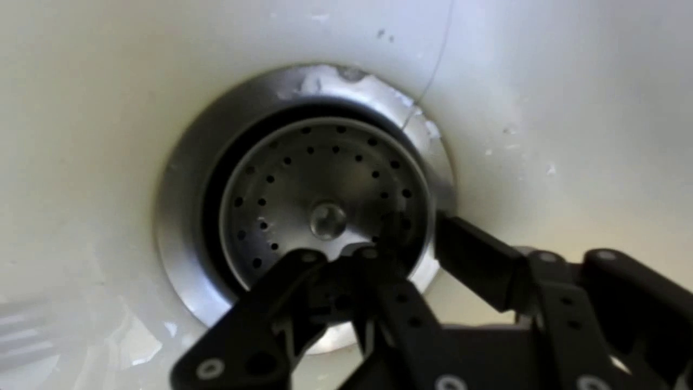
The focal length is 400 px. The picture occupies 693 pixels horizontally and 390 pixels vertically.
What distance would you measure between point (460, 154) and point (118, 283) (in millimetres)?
128

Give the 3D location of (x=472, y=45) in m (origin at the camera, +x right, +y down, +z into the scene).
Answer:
(0.044, -0.053, 0.140)

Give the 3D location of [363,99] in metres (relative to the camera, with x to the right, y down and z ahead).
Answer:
(0.005, -0.033, 0.136)

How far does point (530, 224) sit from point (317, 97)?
107 millimetres

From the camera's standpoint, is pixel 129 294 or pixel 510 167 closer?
pixel 129 294

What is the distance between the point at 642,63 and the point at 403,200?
11.6 cm

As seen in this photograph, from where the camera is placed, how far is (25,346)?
12.5 centimetres

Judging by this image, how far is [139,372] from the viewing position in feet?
0.459

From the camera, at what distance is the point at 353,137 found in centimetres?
14.0

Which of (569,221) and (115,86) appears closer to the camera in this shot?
(115,86)

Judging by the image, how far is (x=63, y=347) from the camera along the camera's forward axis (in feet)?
0.423

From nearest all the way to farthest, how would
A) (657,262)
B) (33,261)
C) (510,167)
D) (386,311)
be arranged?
(386,311) → (33,261) → (510,167) → (657,262)

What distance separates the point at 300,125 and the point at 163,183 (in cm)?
4.7

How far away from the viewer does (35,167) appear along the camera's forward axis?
111 mm

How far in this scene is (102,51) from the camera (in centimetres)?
10.7

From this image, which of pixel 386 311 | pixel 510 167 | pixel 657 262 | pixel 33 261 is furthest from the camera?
pixel 657 262

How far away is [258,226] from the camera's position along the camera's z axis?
0.141 meters

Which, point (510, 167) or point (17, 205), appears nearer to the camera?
point (17, 205)

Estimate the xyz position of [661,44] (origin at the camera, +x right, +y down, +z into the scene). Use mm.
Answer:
(129, -63, 164)

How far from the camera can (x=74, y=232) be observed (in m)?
0.120

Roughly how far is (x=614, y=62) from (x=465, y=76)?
0.068 meters

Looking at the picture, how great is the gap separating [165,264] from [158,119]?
0.157 feet

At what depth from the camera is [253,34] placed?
11.9 centimetres
